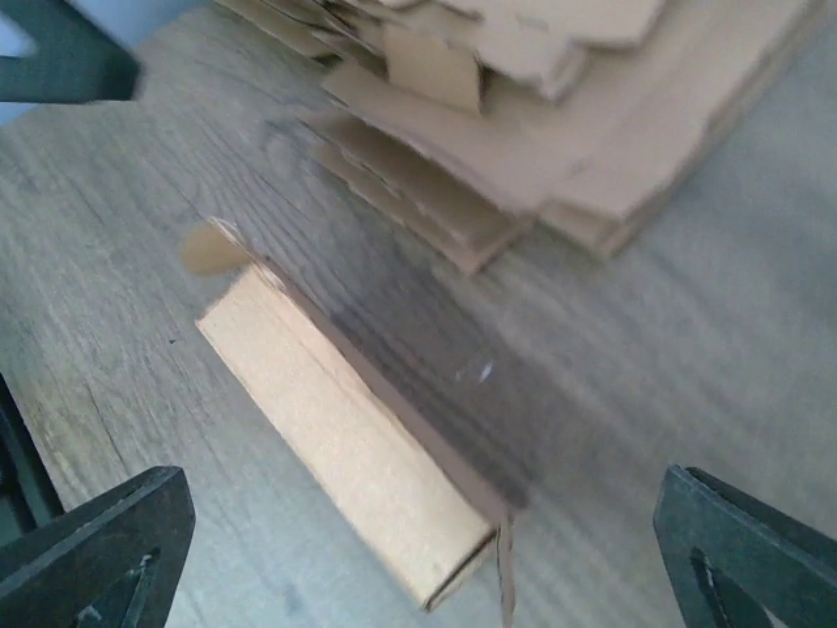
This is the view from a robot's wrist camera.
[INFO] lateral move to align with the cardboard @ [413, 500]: left: 0.4 cm
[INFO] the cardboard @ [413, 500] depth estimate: 20.8 cm
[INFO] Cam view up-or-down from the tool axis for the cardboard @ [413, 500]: down
